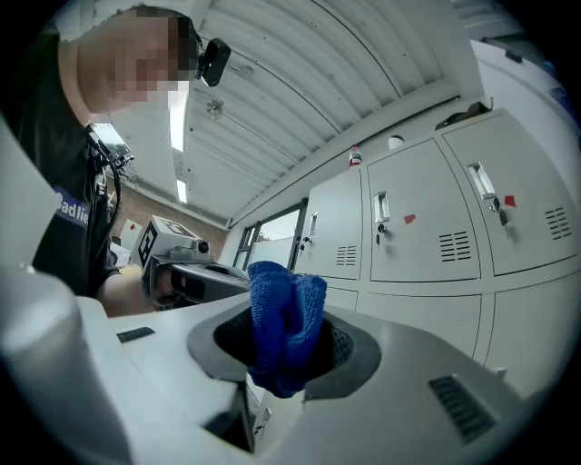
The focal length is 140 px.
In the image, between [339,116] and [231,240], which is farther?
[231,240]

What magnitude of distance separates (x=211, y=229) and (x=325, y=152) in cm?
436.1

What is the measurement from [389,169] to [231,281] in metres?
0.538

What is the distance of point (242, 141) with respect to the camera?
161.1 cm

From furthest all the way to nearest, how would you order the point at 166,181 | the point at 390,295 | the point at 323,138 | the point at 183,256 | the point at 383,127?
the point at 166,181 → the point at 323,138 → the point at 383,127 → the point at 390,295 → the point at 183,256

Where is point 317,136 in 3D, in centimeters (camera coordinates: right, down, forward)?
(33.3, -107.2, 141.1)

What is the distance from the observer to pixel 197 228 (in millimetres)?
4078

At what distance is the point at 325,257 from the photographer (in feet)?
1.560

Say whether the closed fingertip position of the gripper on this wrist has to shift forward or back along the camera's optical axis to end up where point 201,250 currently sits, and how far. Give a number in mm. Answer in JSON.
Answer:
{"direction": "forward", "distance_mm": 71}

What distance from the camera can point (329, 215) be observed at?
53.9 centimetres

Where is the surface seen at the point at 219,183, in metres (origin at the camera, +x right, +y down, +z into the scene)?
(-1.461, -0.937, 2.634)

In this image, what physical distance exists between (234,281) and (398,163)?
1.793 feet

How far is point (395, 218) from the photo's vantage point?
32.4 cm

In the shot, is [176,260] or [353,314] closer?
[353,314]

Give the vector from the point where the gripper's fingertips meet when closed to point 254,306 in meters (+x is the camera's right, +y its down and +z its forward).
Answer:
(-0.011, -0.011, -0.040)

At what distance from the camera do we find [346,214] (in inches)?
18.63

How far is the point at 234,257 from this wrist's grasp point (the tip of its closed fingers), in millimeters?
4035

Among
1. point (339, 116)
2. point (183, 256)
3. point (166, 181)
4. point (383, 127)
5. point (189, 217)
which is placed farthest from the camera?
point (189, 217)

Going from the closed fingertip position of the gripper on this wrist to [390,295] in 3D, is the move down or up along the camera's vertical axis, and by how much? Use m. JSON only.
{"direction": "down", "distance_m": 0.107}

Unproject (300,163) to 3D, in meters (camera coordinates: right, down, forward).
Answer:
(0.168, -0.891, 1.786)

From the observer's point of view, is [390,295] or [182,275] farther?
[390,295]

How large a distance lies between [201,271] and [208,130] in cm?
215.1

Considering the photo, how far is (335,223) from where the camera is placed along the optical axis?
19.66 inches

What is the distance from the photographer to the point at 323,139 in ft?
4.687

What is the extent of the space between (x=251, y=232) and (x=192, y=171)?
2.112 meters

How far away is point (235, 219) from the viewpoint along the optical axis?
408.4cm

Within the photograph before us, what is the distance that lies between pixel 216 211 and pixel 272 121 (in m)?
3.519
